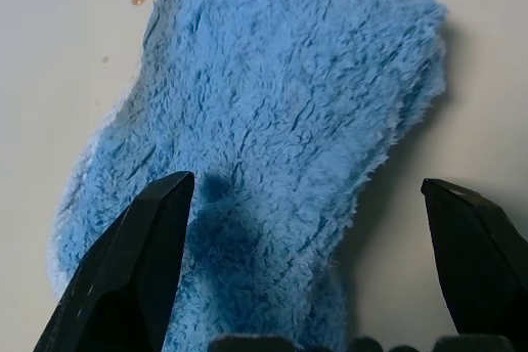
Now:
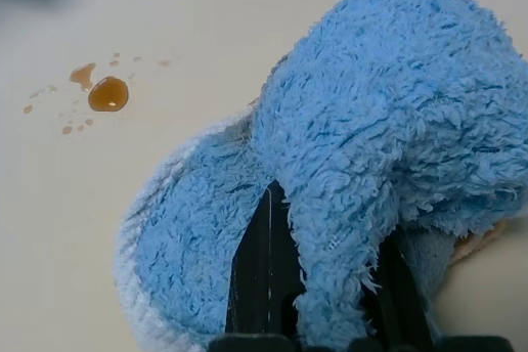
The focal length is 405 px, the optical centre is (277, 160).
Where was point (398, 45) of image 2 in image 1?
moved
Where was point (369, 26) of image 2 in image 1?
moved
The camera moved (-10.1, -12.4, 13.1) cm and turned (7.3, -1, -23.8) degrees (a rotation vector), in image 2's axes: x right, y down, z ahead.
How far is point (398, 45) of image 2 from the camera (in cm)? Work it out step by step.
Same point in image 1: it moved, so can't triangulate
Estimated depth ≈ 9.3 cm
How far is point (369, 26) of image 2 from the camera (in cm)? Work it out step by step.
Same point in image 1: it moved, so can't triangulate
Estimated depth ≈ 9.8 cm
